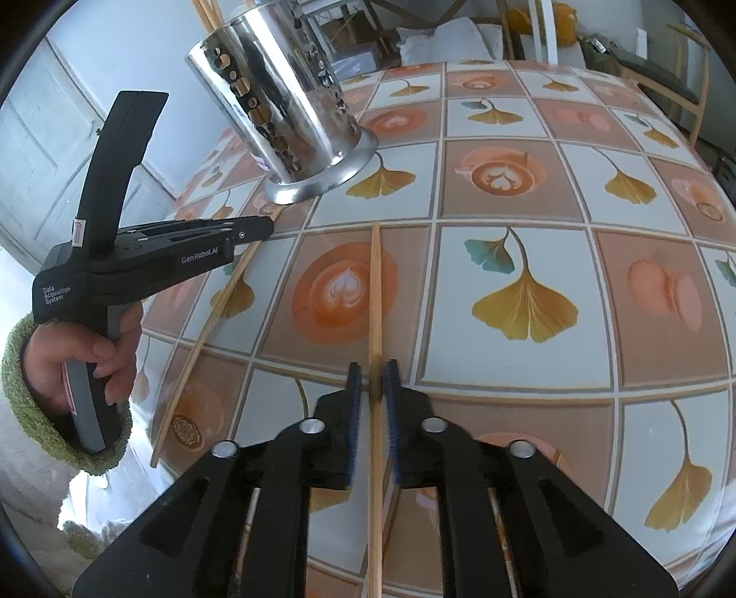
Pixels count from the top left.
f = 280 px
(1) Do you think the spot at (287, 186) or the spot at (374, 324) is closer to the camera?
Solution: the spot at (374, 324)
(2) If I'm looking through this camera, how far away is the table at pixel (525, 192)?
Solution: 6.1 inches
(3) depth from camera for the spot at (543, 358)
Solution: 4.3 inches
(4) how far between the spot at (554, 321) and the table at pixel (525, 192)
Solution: 3.5 inches
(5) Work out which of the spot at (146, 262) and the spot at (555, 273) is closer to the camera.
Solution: the spot at (146, 262)
